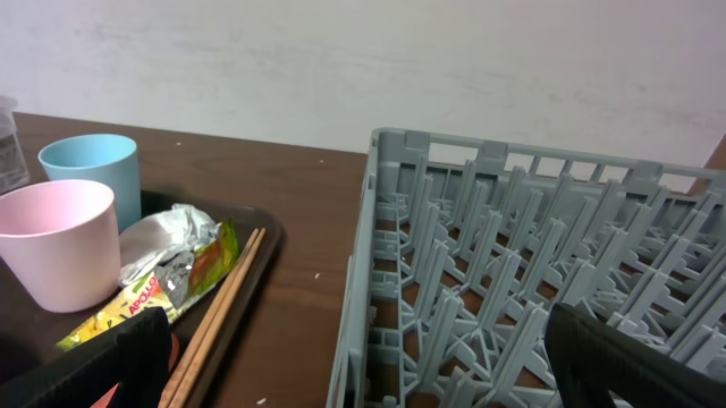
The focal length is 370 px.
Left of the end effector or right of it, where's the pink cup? left
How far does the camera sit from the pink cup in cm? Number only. 24.9
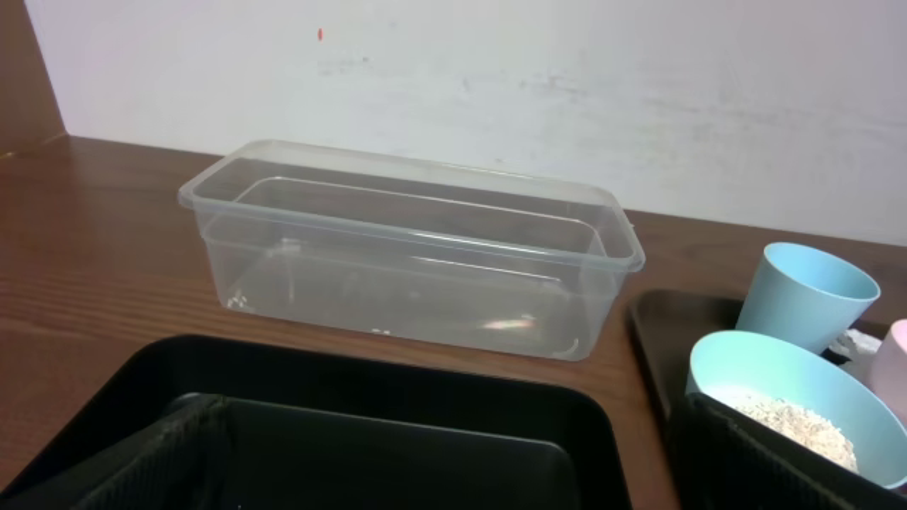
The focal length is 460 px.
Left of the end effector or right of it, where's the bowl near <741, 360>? right
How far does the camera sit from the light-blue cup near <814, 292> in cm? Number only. 31.6
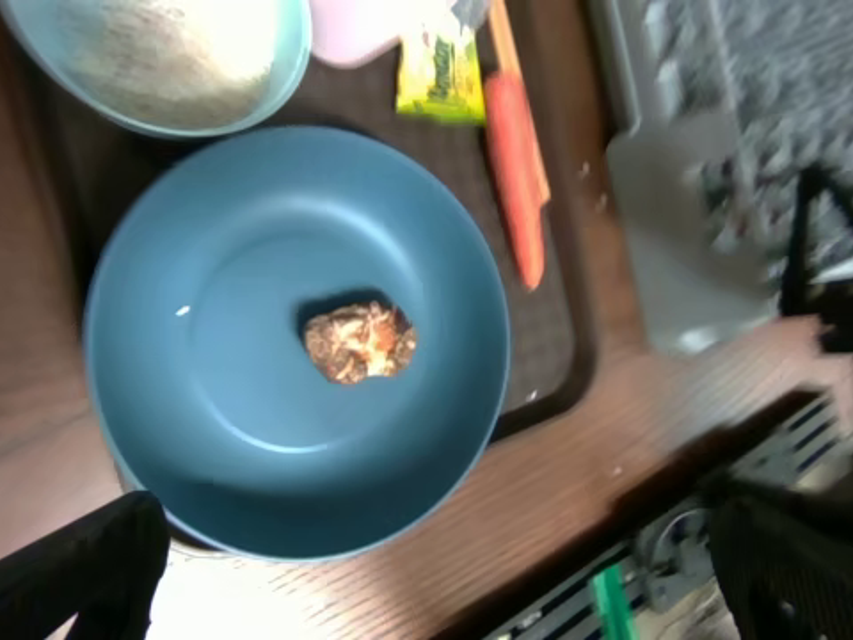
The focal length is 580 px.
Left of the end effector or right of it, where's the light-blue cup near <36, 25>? left
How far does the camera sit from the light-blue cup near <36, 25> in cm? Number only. 24.8
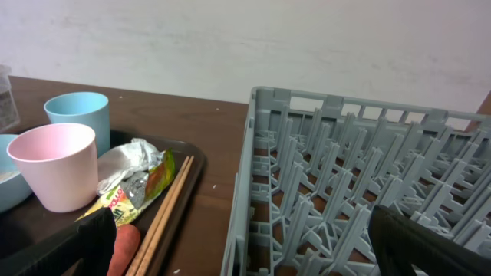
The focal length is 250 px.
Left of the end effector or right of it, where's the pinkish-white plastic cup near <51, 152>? left
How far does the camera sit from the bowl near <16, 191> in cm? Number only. 27.6
